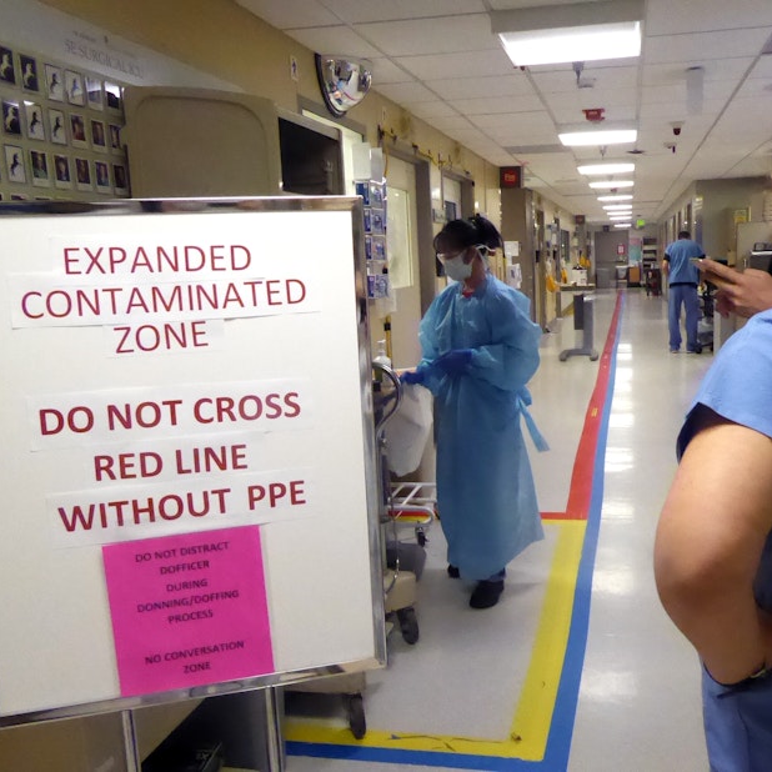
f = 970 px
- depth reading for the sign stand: 6 ft
